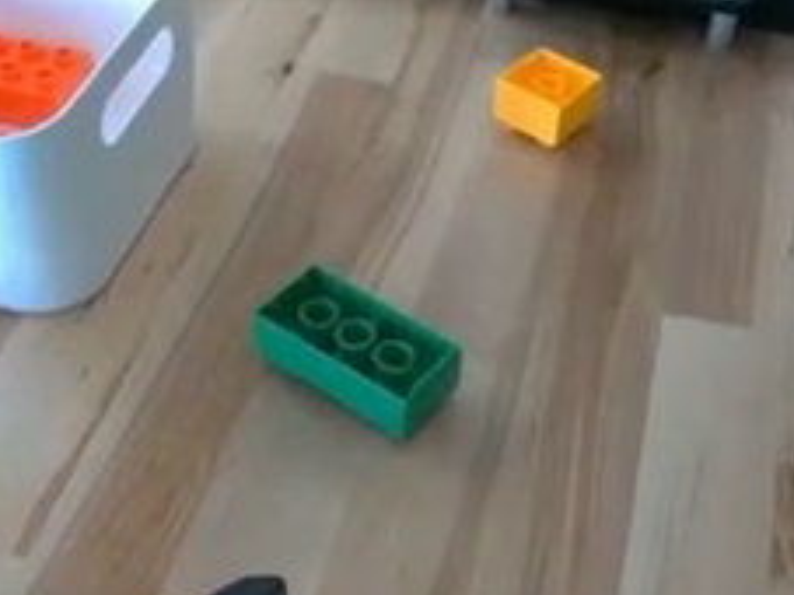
Assuming the lens faces south, is the red-orange block @ 22,75 east or west of the green block @ 348,344? -> east
Scanning sideways across the image, starting from which edge, right or left, would the red-orange block @ 22,75 turn up later? -> right
